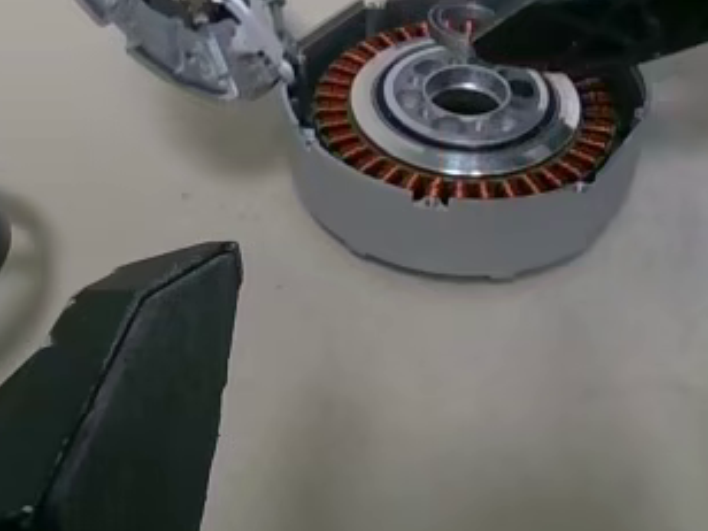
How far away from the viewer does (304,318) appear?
7.80 inches

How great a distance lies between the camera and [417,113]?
0.21 m

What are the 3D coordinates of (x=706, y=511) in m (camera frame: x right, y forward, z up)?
(0.065, 0.168, -0.046)

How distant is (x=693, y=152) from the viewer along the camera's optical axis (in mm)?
234

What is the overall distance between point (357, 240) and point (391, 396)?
3.8cm

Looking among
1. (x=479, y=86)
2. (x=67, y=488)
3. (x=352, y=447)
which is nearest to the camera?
(x=67, y=488)

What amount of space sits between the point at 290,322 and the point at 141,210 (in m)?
0.05

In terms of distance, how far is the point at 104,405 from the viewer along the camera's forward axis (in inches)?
2.79

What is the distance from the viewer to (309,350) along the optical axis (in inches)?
7.59

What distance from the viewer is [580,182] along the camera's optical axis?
0.19 m

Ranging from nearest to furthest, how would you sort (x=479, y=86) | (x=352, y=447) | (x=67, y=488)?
(x=67, y=488), (x=352, y=447), (x=479, y=86)

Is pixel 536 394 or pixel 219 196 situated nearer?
pixel 536 394

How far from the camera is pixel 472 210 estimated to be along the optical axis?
0.19 metres

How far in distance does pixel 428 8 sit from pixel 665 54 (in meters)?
0.08

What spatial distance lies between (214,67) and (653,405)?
0.373 feet

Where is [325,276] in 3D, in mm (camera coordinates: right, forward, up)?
(-6, 206, -2)

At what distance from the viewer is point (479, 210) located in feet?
0.62

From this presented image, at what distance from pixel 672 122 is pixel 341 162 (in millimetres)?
102

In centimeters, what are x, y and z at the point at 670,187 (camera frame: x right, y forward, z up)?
(8.1, 22.6, 2.0)

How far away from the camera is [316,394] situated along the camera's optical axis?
0.610 feet

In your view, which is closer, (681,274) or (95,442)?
(95,442)

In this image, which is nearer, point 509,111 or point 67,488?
point 67,488

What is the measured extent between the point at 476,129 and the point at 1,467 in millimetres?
156
